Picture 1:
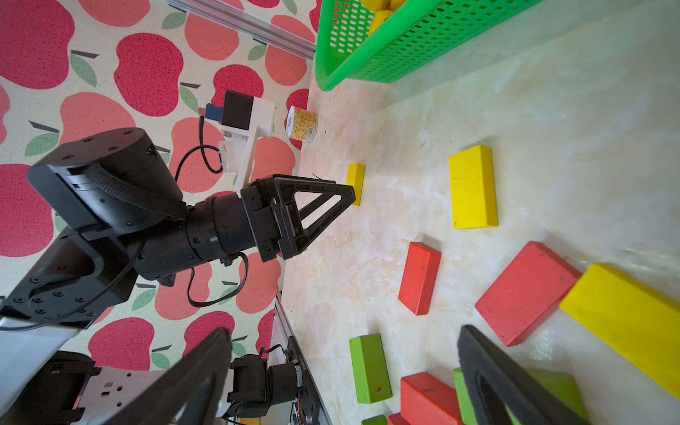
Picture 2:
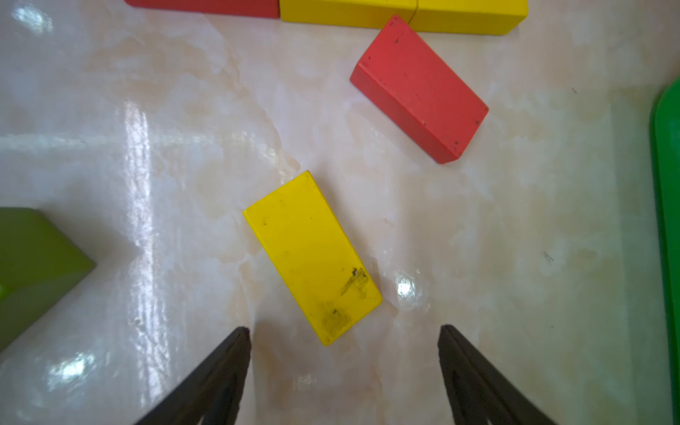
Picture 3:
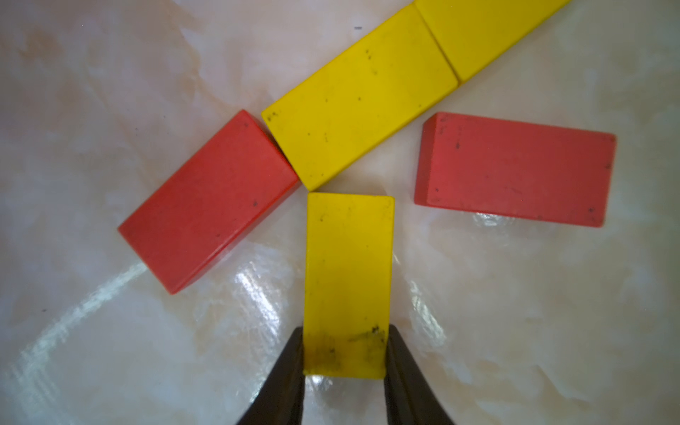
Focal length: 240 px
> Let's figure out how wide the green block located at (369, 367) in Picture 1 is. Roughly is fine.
Around 4cm.
